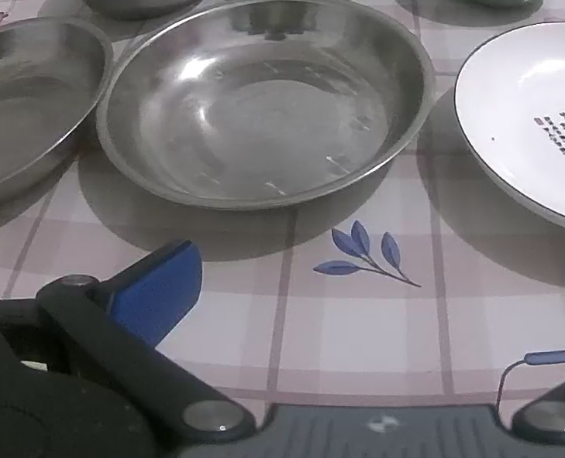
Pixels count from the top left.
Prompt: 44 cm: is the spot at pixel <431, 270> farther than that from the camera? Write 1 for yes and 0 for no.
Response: 0

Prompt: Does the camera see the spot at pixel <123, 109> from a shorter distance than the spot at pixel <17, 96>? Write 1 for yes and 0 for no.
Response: 1

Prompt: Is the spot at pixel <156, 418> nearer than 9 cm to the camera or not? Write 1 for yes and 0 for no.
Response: 1

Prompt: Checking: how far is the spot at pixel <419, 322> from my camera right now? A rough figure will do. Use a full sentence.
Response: The range from the camera to the spot at pixel <419, 322> is 25 cm.

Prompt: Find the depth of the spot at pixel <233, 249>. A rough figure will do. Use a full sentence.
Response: The z-distance from the camera to the spot at pixel <233, 249> is 29 cm.

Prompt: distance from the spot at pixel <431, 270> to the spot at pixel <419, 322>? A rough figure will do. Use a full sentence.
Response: The distance from the spot at pixel <431, 270> to the spot at pixel <419, 322> is 3 cm.

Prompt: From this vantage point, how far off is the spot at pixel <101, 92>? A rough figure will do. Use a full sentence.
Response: From the viewpoint of this photo, the spot at pixel <101, 92> is 33 cm away.

